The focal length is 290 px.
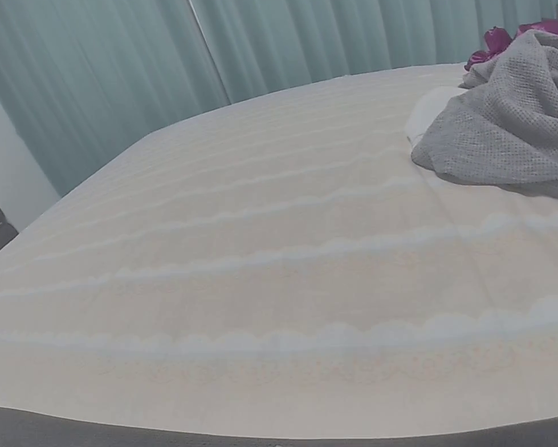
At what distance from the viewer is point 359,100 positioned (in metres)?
0.60

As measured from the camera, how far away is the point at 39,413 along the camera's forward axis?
0.450 ft

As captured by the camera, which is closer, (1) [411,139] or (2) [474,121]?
(2) [474,121]

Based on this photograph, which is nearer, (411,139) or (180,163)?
(411,139)

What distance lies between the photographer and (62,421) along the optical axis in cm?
12.5

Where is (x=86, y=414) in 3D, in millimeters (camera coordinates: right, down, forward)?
(-117, 108, 131)

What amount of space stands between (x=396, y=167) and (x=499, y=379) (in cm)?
22.0

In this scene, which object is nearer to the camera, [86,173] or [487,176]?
[487,176]

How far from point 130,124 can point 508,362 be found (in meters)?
1.94

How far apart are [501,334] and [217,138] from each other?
0.62 meters

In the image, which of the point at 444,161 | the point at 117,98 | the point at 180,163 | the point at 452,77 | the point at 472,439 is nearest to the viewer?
the point at 472,439

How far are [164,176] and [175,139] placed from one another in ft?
1.34

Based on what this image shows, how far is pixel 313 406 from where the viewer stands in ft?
0.36

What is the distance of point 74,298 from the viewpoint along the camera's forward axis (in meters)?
0.25

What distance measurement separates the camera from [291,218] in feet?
0.82

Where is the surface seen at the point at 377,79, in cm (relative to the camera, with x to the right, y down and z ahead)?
(28.1, -42.2, 83.2)

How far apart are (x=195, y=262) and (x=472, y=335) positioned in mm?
200

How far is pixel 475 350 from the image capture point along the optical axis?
0.363ft

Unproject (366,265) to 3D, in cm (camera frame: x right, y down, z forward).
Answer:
(5.4, 2.4, 17.8)

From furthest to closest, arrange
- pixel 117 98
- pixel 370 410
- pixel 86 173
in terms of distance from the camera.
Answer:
pixel 86 173
pixel 117 98
pixel 370 410

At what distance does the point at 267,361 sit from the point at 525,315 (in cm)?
13.3

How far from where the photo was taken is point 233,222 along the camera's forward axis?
0.899ft

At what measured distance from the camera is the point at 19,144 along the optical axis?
1.78 metres
